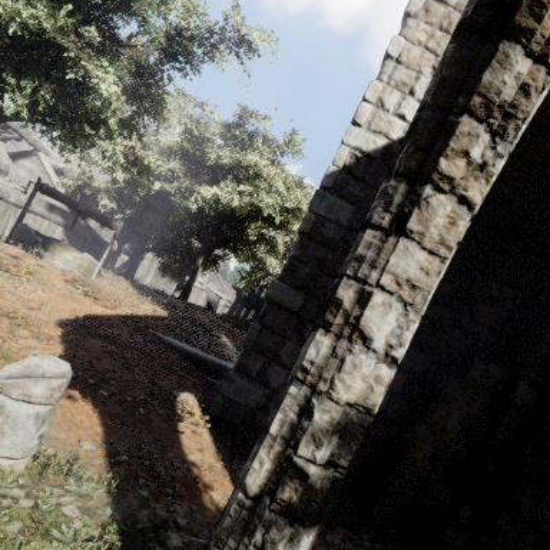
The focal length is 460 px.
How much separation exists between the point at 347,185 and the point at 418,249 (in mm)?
5512

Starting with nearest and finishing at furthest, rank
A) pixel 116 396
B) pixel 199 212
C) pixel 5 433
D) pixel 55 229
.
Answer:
pixel 5 433 < pixel 116 396 < pixel 199 212 < pixel 55 229

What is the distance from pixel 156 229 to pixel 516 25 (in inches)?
883

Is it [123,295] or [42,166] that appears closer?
[123,295]

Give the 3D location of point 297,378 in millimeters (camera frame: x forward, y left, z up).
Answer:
(2574, -131, -604)

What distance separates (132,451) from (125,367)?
2.08 meters

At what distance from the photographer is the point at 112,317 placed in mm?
9427

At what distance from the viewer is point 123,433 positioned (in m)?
5.49

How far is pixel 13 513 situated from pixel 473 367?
5500mm

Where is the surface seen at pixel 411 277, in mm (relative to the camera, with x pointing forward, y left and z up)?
(2550, -774, -21)

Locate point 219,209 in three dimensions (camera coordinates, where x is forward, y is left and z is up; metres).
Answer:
(17.46, 1.92, 2.23)

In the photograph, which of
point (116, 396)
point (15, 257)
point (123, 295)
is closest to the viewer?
point (116, 396)

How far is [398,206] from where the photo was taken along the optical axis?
8.62 ft

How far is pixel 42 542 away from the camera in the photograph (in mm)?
3202

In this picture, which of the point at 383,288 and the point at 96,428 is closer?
the point at 383,288

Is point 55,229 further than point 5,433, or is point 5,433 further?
point 55,229

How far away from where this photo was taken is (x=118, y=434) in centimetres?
540

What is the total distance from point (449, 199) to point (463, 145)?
0.28 meters

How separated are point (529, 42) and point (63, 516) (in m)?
4.44

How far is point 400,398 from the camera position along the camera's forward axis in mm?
7074

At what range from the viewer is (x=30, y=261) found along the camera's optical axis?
10011 millimetres

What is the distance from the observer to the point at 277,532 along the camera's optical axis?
2282 mm

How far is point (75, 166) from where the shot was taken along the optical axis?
3180 centimetres
